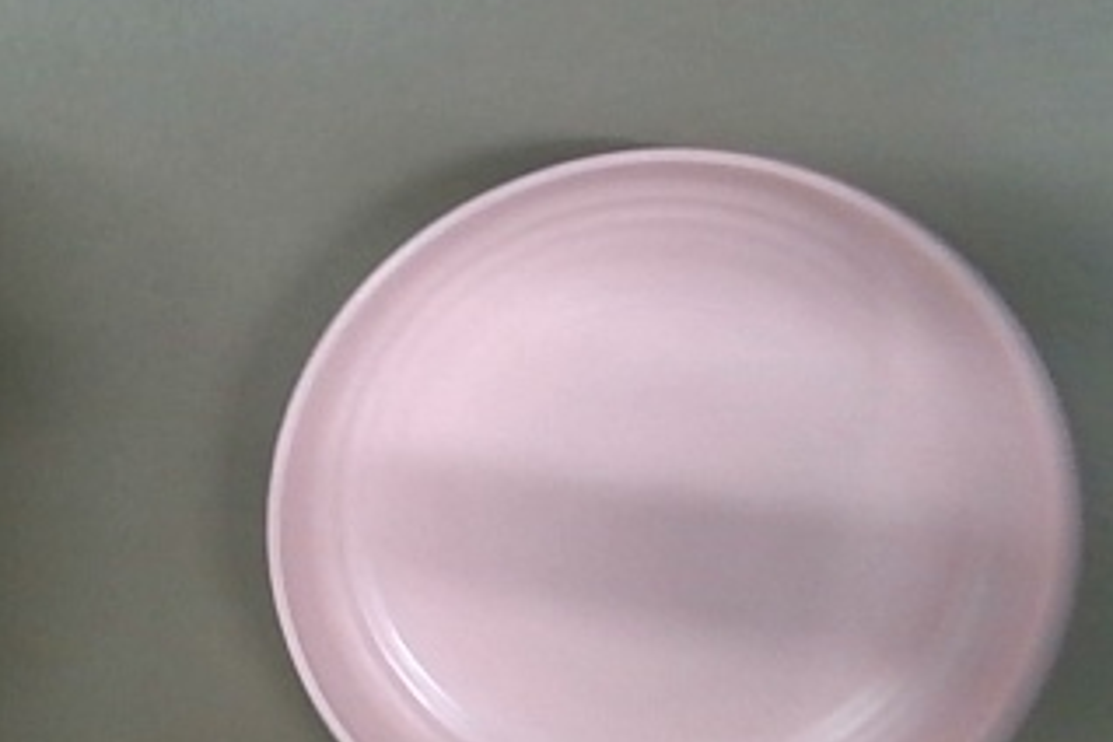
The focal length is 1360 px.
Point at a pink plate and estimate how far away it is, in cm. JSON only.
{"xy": [670, 519], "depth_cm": 36.0}
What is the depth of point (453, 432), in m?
0.358
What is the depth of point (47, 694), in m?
0.381
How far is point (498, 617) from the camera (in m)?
0.368
